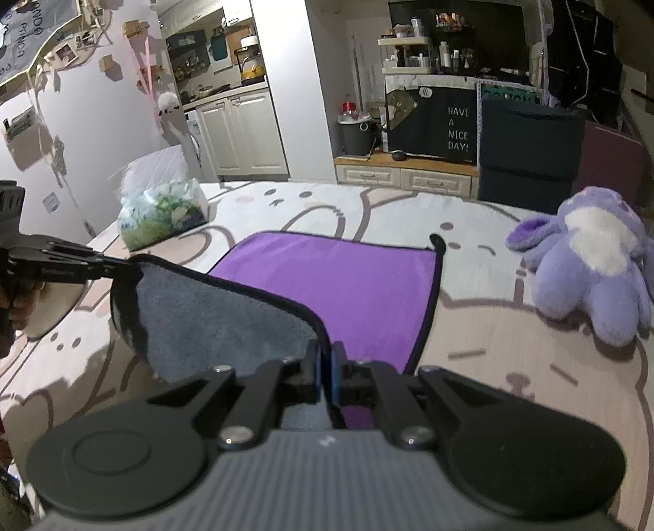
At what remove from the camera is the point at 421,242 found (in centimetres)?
38.6

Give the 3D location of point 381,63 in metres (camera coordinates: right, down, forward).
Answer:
(0.418, -1.647, 1.897)

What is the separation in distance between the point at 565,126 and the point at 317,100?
64.82 inches

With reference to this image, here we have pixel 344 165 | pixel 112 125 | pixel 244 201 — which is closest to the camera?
pixel 244 201

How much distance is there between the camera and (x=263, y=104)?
82.22 inches

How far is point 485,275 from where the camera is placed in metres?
0.32

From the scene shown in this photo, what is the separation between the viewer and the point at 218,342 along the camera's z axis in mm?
189

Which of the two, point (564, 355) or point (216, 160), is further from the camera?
point (216, 160)

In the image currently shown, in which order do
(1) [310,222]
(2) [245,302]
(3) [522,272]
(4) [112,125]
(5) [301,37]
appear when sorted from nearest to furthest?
1. (2) [245,302]
2. (3) [522,272]
3. (1) [310,222]
4. (4) [112,125]
5. (5) [301,37]

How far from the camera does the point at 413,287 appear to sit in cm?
32.1

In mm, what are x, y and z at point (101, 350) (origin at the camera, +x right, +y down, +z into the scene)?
(-304, 98, 320)

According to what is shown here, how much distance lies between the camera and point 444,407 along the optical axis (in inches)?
2.63

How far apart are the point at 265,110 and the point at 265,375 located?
2.49 metres

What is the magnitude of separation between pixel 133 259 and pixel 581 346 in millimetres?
457

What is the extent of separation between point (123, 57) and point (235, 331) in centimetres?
123.1

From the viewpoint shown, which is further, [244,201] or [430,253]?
[244,201]

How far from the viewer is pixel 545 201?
2.869ft

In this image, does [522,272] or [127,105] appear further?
[127,105]

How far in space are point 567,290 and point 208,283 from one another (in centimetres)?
31.3

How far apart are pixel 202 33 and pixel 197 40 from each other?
0.343 feet

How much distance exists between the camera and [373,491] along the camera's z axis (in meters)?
0.04

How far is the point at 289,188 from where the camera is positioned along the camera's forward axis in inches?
22.98

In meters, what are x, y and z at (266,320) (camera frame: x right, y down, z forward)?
(-0.036, 0.025, 0.177)
